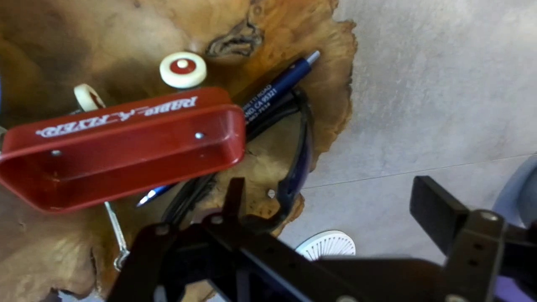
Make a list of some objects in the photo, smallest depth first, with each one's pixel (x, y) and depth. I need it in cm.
1. blue pen: [273, 95], 17.0 cm
2. white round vent: [333, 243], 32.7 cm

